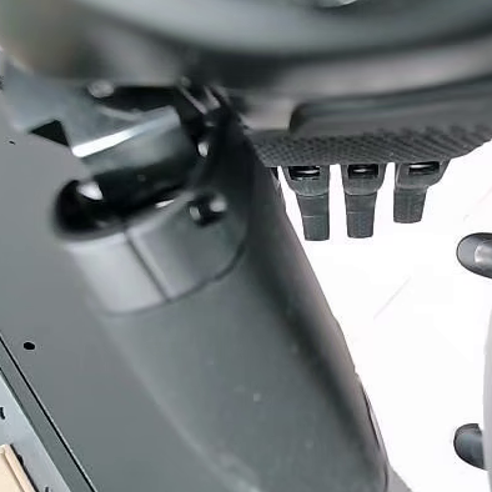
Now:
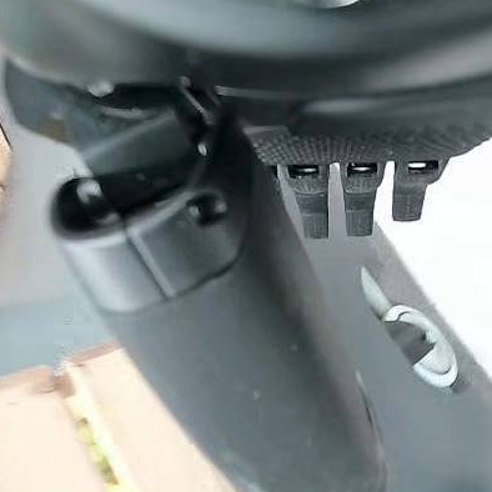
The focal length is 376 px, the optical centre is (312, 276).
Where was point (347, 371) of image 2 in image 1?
on the gripper
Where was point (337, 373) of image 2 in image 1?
on the gripper
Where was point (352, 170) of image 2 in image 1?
on the gripper
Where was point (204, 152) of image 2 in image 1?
on the gripper
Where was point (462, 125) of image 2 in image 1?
on the gripper
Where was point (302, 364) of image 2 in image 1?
on the gripper
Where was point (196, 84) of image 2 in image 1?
on the gripper
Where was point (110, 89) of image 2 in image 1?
on the gripper
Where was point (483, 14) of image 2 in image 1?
on the gripper
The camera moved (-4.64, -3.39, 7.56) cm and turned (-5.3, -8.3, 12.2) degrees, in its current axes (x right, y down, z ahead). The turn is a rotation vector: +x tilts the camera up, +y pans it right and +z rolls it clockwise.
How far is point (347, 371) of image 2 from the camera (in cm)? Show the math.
Same point in image 1: it moves with the camera, so can't triangulate
Estimated depth ≈ 8.5 cm
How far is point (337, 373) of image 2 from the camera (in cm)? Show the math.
Same point in image 1: it moves with the camera, so can't triangulate
Estimated depth ≈ 8.0 cm
